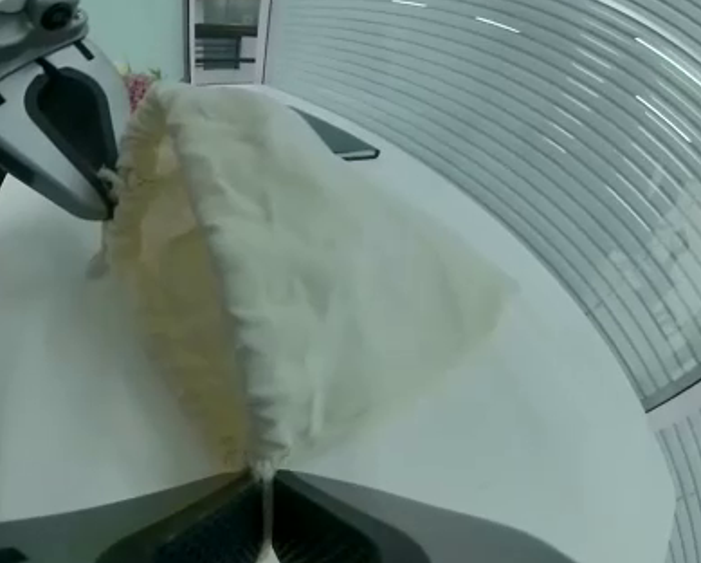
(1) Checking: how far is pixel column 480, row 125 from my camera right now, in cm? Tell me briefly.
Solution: Along the camera's viewing axis, pixel column 480, row 125 is 39.3 centimeters out.
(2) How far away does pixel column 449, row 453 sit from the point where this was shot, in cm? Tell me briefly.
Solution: Looking through the camera, pixel column 449, row 453 is about 13.7 centimeters away.
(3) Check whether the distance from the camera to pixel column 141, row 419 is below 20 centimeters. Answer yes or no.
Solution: yes
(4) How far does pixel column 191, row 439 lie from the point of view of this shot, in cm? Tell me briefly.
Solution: The distance between the lens and pixel column 191, row 439 is 10.3 centimeters.
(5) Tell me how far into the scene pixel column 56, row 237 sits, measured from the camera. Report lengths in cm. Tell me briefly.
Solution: Pixel column 56, row 237 appears at a camera distance of 14.3 centimeters.
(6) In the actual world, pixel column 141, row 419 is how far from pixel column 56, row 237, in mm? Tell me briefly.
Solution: The Euclidean distance from pixel column 141, row 419 to pixel column 56, row 237 measures 185 millimeters.
